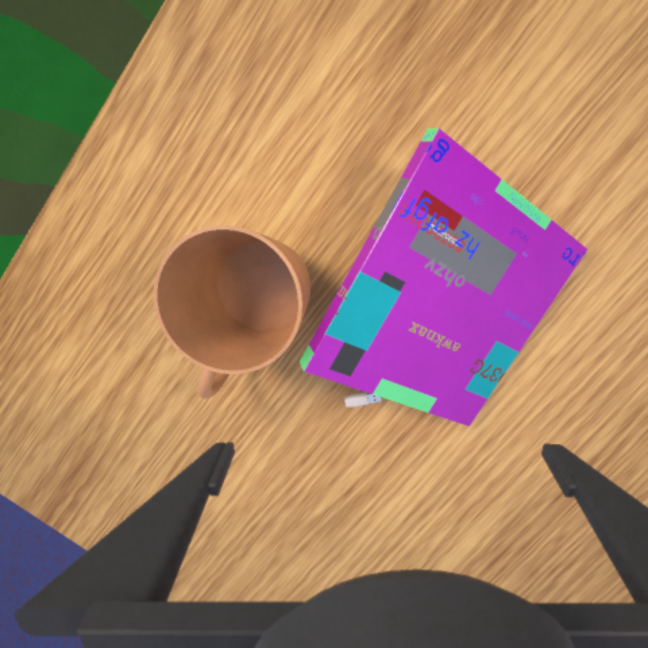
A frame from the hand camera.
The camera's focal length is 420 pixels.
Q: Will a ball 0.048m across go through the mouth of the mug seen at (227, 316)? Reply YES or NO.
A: YES
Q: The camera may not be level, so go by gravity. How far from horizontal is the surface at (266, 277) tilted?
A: 0 degrees
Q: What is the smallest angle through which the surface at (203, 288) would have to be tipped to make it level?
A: 84 degrees
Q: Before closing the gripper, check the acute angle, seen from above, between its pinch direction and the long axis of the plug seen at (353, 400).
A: 13 degrees
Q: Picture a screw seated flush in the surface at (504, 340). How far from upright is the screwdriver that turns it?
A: 26 degrees
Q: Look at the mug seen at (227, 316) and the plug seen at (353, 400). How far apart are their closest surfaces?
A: 0.080m
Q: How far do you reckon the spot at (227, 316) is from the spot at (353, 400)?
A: 0.130m
